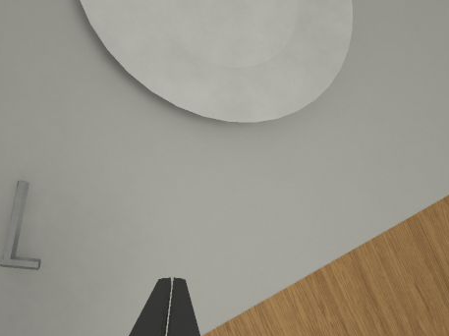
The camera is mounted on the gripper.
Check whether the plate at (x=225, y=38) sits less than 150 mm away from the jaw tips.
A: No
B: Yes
A
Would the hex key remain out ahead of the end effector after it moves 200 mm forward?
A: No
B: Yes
A
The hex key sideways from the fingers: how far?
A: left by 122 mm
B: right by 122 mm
A
